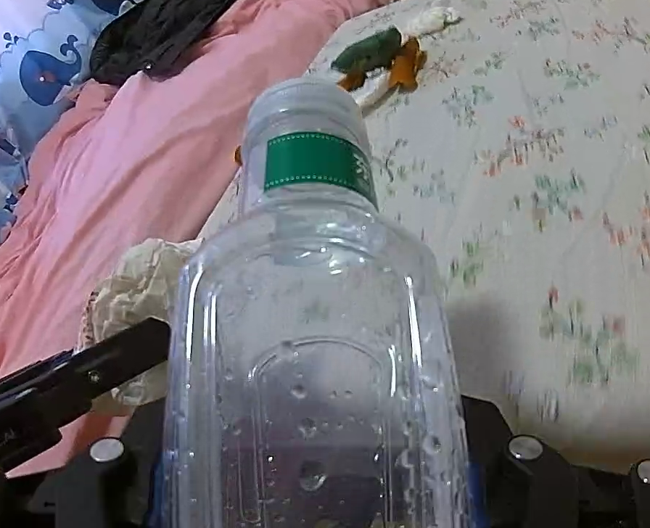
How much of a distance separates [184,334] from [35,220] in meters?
1.053

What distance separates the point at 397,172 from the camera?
0.289 m

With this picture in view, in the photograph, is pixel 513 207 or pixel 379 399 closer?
pixel 379 399

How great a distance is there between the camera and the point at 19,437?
10.0 centimetres

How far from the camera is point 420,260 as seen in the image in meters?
0.099

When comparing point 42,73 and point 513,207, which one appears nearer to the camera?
point 513,207

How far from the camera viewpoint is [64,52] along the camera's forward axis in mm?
1282

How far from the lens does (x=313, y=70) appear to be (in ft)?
1.631

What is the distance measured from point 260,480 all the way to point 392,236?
5.9 cm

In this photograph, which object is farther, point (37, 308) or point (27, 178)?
point (27, 178)

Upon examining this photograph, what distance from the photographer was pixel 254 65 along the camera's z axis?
21.17 inches

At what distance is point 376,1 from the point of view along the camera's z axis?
624 mm

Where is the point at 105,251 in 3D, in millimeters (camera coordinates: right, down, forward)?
(-216, -12, 402)

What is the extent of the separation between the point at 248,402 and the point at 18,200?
1.472 m

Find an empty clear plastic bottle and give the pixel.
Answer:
(317, 421)

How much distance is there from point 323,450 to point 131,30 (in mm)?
1474

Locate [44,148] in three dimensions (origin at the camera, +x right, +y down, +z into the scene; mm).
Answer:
(-891, -364, 1180)

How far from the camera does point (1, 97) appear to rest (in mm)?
1146
